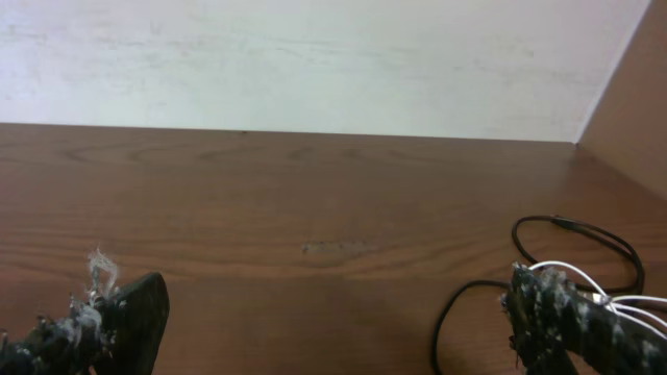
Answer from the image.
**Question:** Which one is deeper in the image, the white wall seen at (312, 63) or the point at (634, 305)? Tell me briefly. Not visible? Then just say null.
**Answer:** The white wall seen at (312, 63) is further away.

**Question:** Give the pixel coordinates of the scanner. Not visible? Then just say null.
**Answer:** null

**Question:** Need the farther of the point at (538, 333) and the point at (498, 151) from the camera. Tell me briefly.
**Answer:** The point at (498, 151) is deeper.

